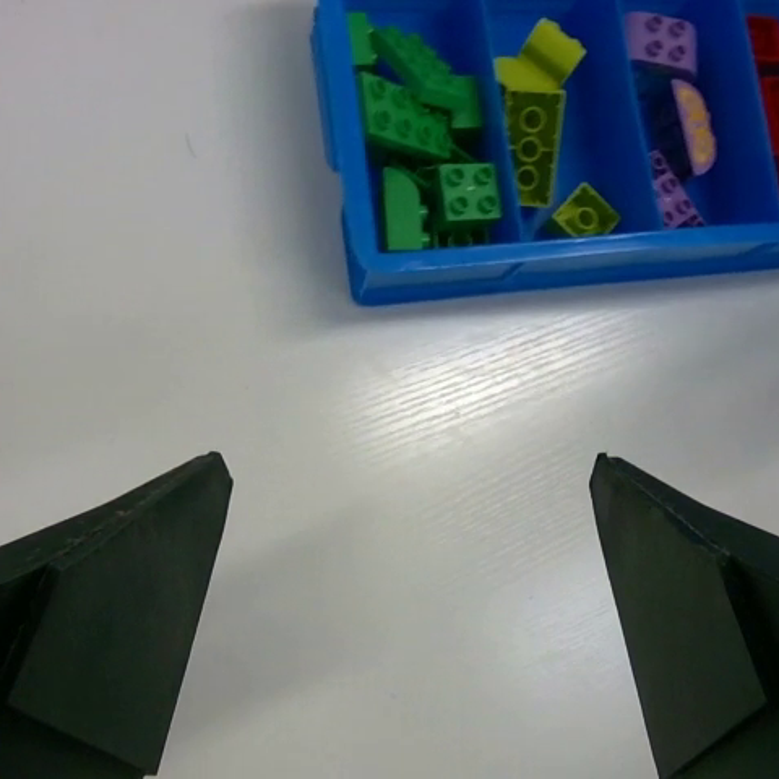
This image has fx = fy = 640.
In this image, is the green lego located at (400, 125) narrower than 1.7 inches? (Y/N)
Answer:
Y
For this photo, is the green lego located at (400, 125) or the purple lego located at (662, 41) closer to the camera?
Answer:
the green lego
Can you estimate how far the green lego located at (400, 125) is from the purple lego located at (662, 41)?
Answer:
18.6 centimeters
